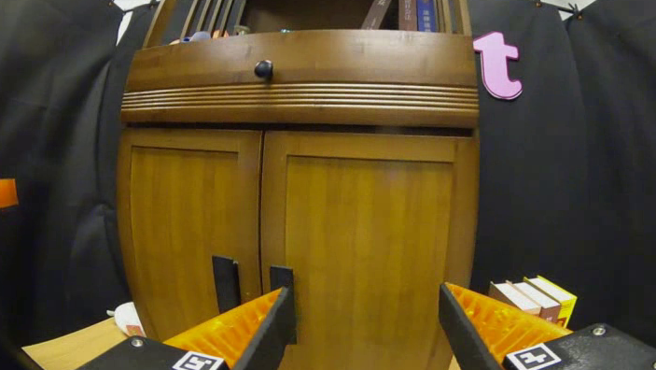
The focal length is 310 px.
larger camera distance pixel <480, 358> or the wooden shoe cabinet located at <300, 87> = The wooden shoe cabinet located at <300, 87>.
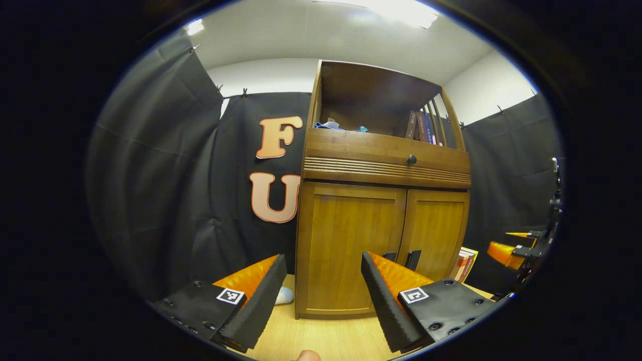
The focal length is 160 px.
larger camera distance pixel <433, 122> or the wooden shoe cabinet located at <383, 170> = Pixel <433, 122>.
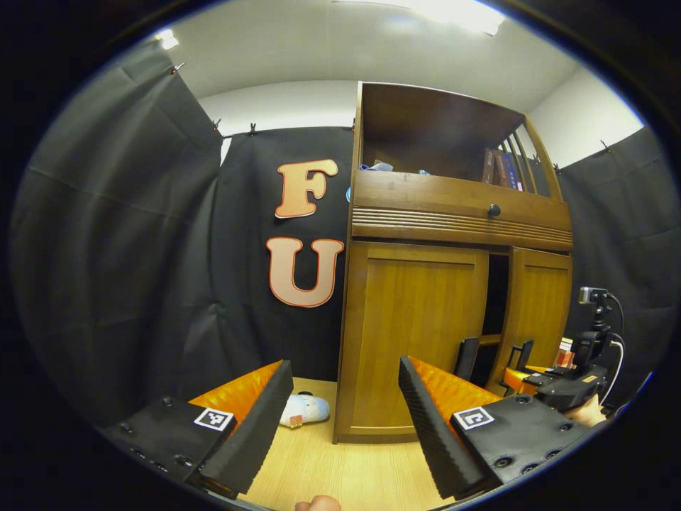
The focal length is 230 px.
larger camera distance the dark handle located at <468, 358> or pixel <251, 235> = Pixel <251, 235>.
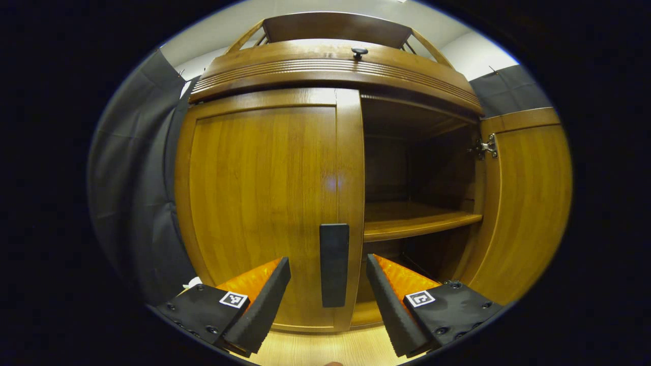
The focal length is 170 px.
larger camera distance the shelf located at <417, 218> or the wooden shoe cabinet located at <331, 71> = The shelf.
